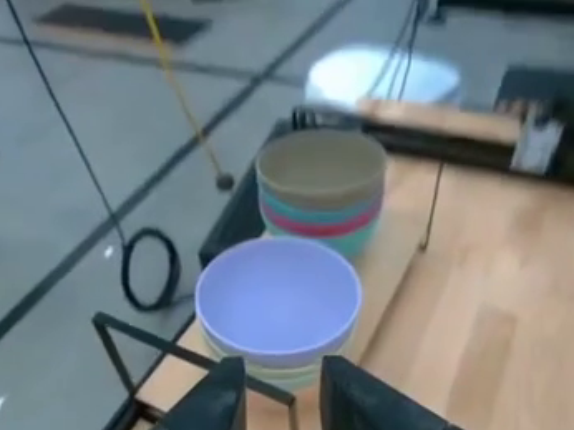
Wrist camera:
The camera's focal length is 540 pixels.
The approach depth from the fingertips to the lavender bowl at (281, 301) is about 0.368 metres.
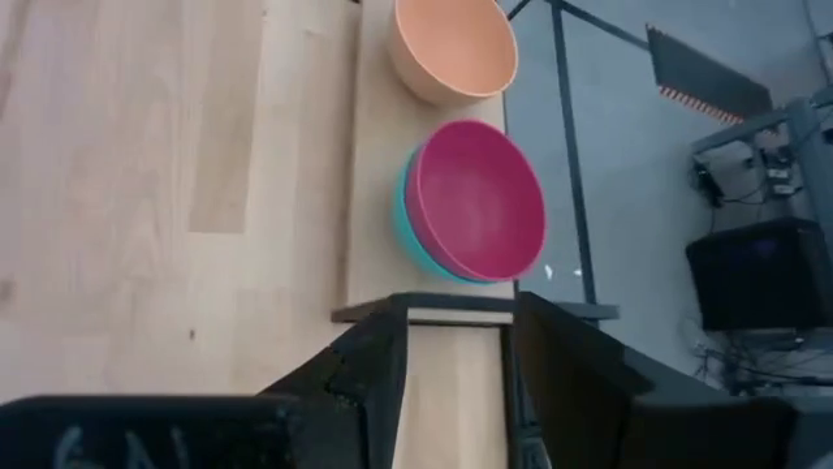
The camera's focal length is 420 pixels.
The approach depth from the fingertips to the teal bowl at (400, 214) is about 0.258 metres.
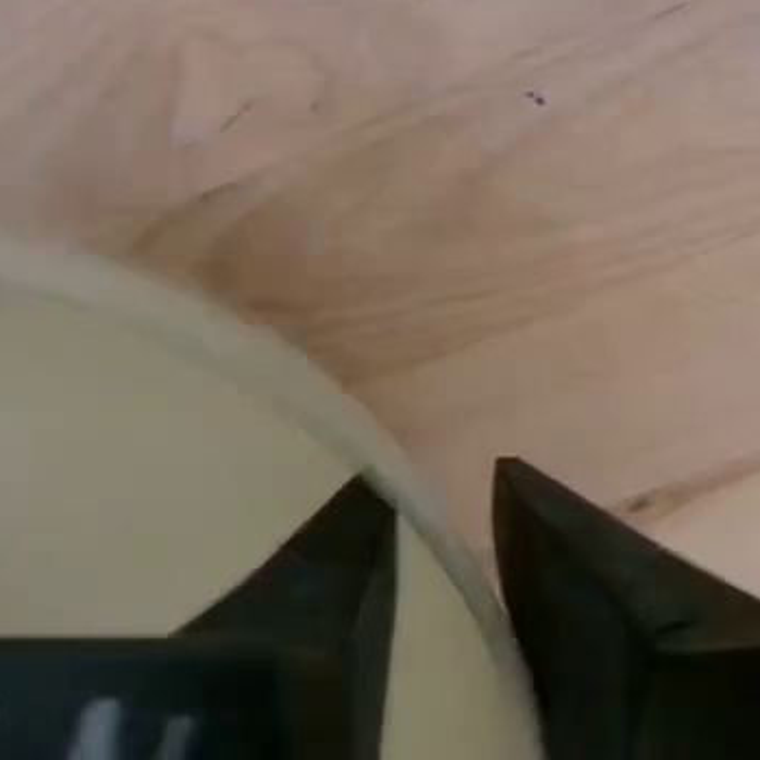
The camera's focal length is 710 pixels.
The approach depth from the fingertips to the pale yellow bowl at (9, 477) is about 0.027 metres.
